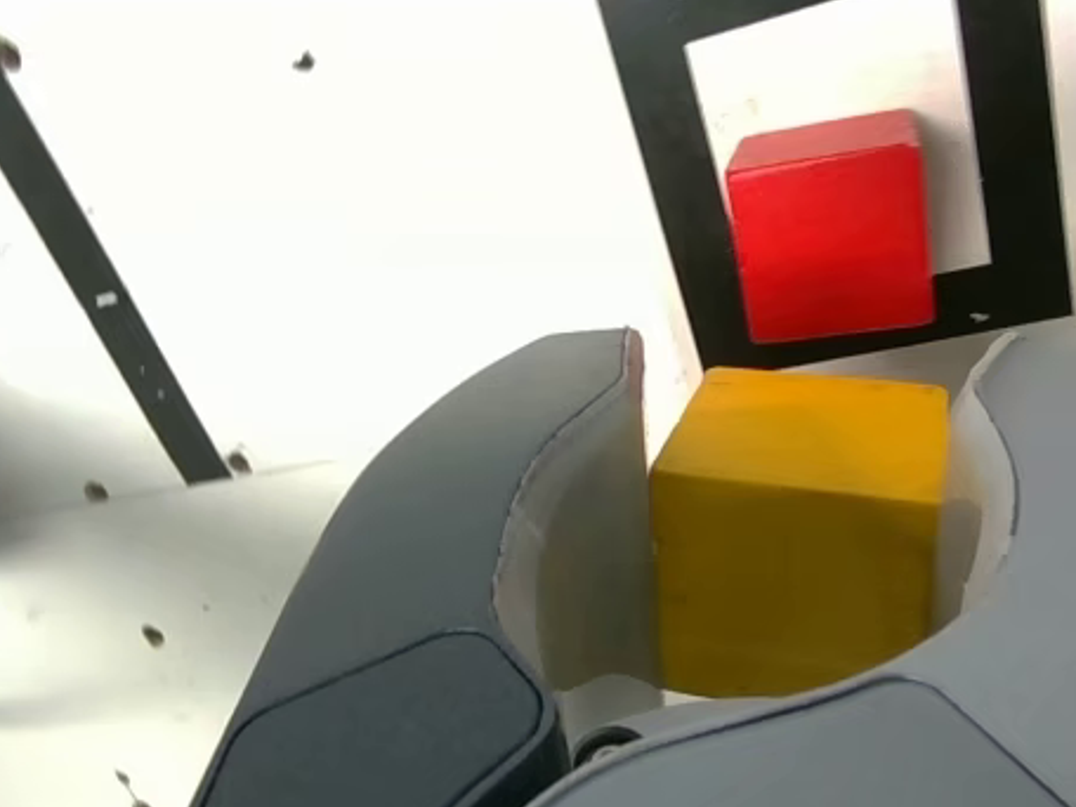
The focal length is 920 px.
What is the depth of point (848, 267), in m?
0.20
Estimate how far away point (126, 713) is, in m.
0.39
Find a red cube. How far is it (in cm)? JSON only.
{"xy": [824, 197], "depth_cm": 19.2}
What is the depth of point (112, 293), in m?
0.29
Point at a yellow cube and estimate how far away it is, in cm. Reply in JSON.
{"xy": [746, 565], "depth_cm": 12.3}
